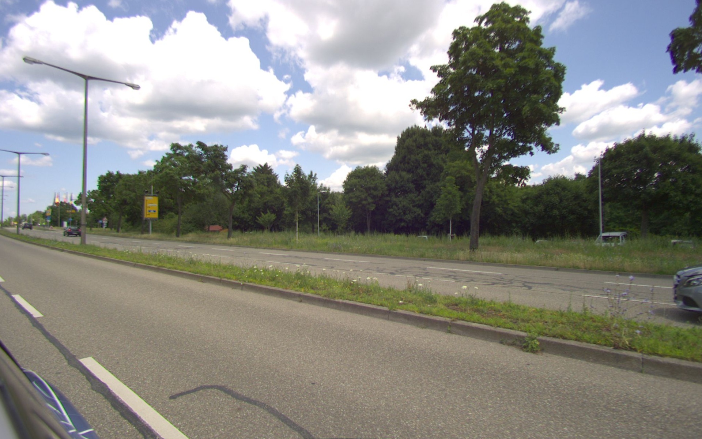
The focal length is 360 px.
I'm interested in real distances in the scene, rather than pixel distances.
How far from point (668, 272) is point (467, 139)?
1045cm

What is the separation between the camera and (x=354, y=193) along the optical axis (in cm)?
4635

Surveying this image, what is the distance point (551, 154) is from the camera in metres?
18.5

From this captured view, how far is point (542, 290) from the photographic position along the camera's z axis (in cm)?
896

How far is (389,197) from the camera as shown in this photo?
46059mm

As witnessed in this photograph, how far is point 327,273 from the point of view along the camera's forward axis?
12.3 m

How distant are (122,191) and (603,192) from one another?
180 feet

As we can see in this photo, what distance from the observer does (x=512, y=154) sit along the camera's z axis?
17.4 metres

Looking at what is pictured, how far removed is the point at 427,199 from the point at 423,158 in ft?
17.6

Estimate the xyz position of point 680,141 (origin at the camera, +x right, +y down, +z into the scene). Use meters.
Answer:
(26.53, -5.95, 28.88)

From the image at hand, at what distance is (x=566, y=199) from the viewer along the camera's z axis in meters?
36.0

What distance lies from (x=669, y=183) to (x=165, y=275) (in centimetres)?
3252

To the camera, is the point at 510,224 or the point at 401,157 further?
the point at 401,157

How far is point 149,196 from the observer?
171 ft

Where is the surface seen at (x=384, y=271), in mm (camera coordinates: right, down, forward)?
(1423, 1876, 13201)

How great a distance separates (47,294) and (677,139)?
39683 millimetres

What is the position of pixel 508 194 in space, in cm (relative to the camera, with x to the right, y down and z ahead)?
(1666, -235, 3741)

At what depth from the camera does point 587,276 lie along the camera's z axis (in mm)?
12648

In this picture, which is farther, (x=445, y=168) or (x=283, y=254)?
(x=445, y=168)

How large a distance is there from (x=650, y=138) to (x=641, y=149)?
2.41 meters

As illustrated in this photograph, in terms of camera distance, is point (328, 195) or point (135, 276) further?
point (328, 195)

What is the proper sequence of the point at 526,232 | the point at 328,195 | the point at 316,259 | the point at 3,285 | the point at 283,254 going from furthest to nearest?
the point at 328,195, the point at 526,232, the point at 283,254, the point at 316,259, the point at 3,285

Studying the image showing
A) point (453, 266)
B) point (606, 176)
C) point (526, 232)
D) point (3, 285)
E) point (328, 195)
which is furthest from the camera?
point (328, 195)
